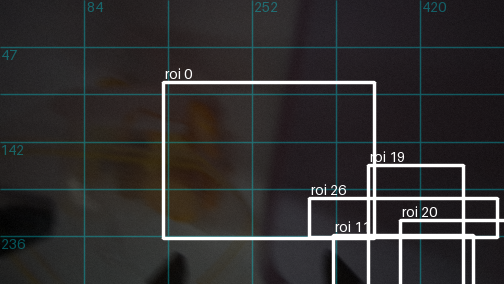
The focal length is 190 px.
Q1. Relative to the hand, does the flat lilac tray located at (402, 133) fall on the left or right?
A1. Right.

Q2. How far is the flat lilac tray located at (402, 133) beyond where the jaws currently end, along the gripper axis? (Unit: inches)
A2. About 1.9 inches.

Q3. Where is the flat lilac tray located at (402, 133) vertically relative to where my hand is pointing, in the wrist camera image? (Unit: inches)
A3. Up 1.9 inches.

